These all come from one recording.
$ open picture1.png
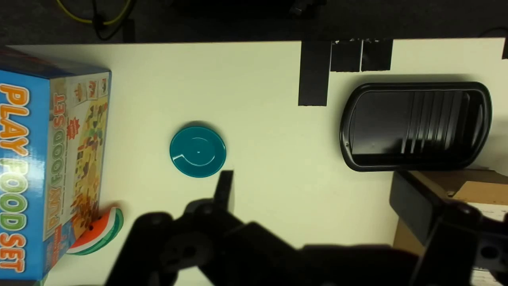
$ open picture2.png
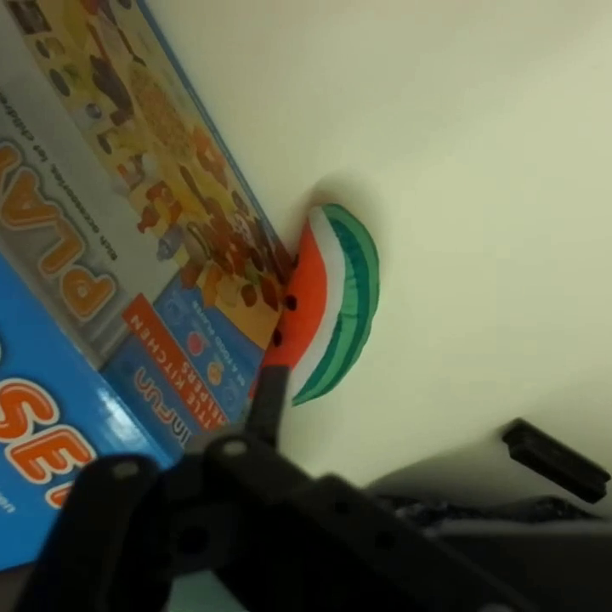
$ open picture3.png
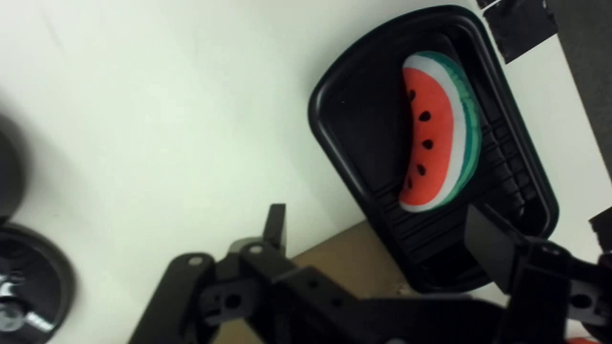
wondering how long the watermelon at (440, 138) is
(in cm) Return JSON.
{"result_cm": 12.5}

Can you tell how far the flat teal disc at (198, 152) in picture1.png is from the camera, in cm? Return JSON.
{"result_cm": 51.9}

